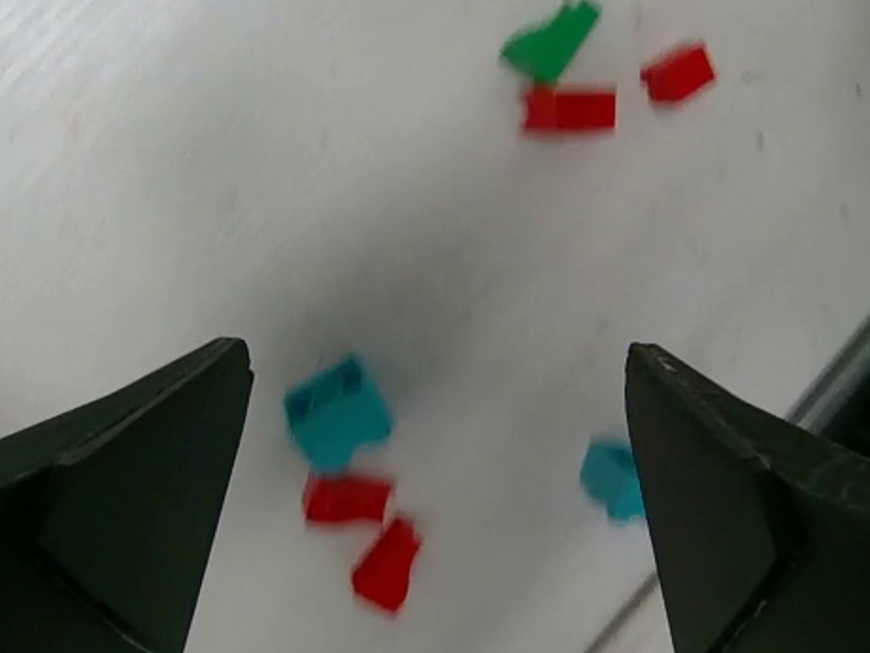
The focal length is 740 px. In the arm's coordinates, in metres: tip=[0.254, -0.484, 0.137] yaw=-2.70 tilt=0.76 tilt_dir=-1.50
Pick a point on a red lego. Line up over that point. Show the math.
Red lego: pixel (384, 570)
Spot straight below the gripper: (335, 262)
Gap right in the picture ≈ 0.012 m
Gap up in the picture ≈ -0.119 m
Picture right, in the arm's axes = (cos(yaw), sin(yaw)) = (cos(-2.70), sin(-2.70)) = (-0.904, -0.427)
Picture up, in the arm's axes = (-sin(yaw), cos(yaw)) = (0.427, -0.904)
Move = gap right × picture right + gap up × picture up = 0.012 × (-0.904, -0.427) + (-0.119) × (0.427, -0.904) = (-0.062, 0.102) m
Target = tip + move = (0.254, -0.484) + (-0.062, 0.102) = (0.192, -0.382) m
Distance to move = √((-0.062)² + 0.102²) = 0.119 m
Lined up before the move (within 0.02 m)? 0.119 ≥ 0.02, so no
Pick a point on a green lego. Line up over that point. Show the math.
Green lego: pixel (542, 50)
Spot straight below the gripper: (335, 262)
Gap right in the picture ≈ 0.070 m
Gap up in the picture ≈ 0.072 m
Picture right, in the arm's axes = (cos(yaw), sin(yaw)) = (cos(-2.70), sin(-2.70)) = (-0.904, -0.427)
Picture up, in the arm's axes = (-sin(yaw), cos(yaw)) = (0.427, -0.904)
Move = gap right × picture right + gap up × picture up = 0.070 × (-0.904, -0.427) + 0.072 × (0.427, -0.904) = (-0.033, -0.095) m
Target = tip + move = (0.254, -0.484) + (-0.033, -0.095) = (0.221, -0.579) m
Distance to move = √((-0.033)² + (-0.095)²) = 0.101 m
Lined up before the move (within 0.02 m)? 0.101 ≥ 0.02, so no
